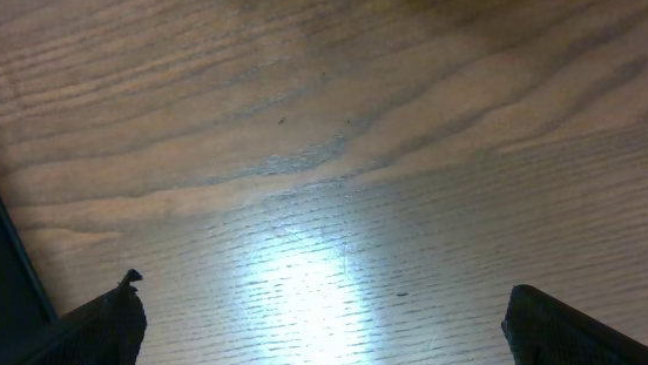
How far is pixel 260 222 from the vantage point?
0.214 metres

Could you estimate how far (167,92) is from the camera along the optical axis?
0.658 ft

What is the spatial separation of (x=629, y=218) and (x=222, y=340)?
0.235 metres

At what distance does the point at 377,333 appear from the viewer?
0.223 meters

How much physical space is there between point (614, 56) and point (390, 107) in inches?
4.05

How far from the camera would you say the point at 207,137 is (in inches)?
8.06

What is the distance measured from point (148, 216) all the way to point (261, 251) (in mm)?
69

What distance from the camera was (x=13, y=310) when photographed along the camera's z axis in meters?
0.225

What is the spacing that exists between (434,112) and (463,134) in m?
0.018

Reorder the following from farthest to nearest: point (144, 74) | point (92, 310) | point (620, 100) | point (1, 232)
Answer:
point (1, 232) > point (144, 74) > point (620, 100) > point (92, 310)

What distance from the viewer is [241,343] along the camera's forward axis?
236 mm

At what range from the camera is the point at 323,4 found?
18.1 centimetres

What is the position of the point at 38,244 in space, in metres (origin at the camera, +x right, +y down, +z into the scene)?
(-0.179, 0.039, 0.235)

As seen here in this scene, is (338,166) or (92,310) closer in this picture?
(92,310)

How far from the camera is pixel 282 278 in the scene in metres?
0.221

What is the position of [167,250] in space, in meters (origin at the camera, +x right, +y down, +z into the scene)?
(-0.093, 0.040, 0.225)

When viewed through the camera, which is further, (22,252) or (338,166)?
(22,252)

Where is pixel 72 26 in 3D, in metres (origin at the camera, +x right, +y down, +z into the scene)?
(-0.133, -0.082, 0.197)

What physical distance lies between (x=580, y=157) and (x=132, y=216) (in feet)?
0.797

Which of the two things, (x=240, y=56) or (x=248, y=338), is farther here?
(x=248, y=338)

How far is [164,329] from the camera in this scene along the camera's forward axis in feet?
0.787

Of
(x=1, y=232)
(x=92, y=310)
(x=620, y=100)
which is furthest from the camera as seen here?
(x=1, y=232)

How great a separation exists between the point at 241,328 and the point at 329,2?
0.190 metres
